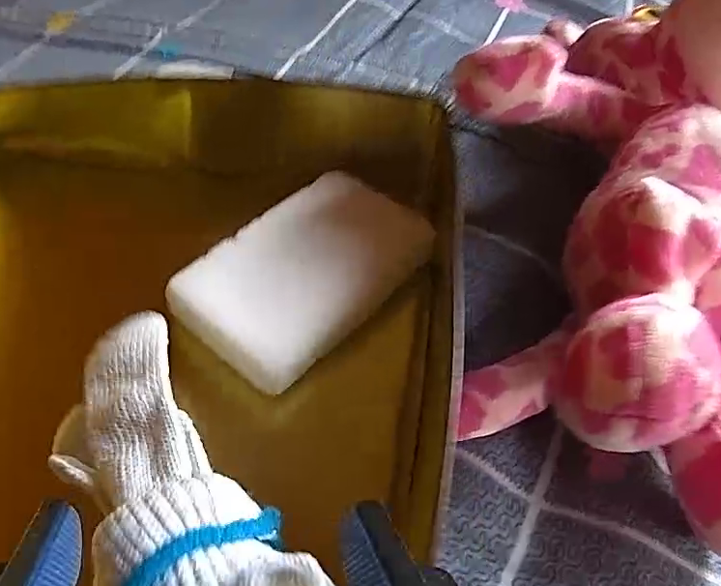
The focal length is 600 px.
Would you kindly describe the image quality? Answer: Somewhat soft and slightly blurry
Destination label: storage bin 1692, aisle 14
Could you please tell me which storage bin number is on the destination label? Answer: Bin 1692
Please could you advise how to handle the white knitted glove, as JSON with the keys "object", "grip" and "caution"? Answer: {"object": "white knitted glove", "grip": "pinch the fabric gently near the cuff", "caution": "avoid snagging the knit"}
Is the distance from the camera to the spot at pixel (591, 472) greater than the distance to the spot at pixel (27, 243)? True or false? Answer: False
Looking at this photo, is the spot at pixel (374, 532) or the pink giraffe plush seen at (688, 258) farther from where the picture was taken? Answer: The pink giraffe plush seen at (688, 258)
Range to the white foam block seen at (302, 278)? Answer: 208 mm
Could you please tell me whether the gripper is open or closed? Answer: The gripper is open, with its two jaws apart.
